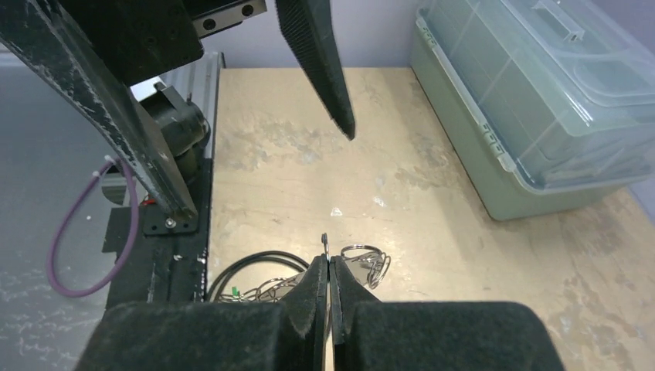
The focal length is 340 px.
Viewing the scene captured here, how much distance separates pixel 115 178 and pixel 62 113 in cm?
17.4

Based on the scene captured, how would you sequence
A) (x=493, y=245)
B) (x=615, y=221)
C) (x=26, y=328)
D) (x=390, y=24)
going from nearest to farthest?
(x=26, y=328)
(x=493, y=245)
(x=615, y=221)
(x=390, y=24)

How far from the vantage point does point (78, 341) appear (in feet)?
1.200

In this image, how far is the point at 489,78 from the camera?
0.473 meters

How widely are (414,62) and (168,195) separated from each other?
2.145 feet

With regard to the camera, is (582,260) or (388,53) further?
(388,53)

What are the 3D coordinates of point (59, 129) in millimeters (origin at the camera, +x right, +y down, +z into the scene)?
(-430, -95, 518)

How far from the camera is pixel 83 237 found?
430 mm

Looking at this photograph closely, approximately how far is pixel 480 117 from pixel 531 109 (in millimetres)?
79

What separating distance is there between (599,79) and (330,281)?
45.4 cm

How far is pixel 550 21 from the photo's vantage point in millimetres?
457

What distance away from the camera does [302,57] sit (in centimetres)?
14.4

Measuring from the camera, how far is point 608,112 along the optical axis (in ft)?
1.184

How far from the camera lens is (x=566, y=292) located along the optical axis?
1.529ft

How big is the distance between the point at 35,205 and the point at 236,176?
26.6 centimetres

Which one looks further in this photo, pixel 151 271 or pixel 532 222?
pixel 532 222

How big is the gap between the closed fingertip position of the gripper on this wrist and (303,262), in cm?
31.0

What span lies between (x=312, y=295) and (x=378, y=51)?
0.691 metres

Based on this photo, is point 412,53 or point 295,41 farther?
point 412,53

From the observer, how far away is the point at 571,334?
0.434m

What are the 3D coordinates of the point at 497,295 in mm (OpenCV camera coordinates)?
(223, 144, 453)

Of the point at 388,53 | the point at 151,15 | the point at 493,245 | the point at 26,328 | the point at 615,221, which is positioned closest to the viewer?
the point at 151,15

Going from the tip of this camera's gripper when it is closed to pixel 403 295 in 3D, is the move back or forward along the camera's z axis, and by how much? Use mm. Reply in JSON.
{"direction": "forward", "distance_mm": 292}

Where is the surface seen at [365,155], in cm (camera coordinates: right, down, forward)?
(5.4, -5.8, 56.5)

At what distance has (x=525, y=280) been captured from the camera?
18.47 inches

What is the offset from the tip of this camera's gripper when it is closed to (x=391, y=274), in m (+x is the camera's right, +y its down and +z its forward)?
(0.081, 0.089, 0.306)

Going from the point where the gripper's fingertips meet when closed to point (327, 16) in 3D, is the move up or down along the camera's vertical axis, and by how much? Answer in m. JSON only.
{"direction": "up", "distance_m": 0.091}
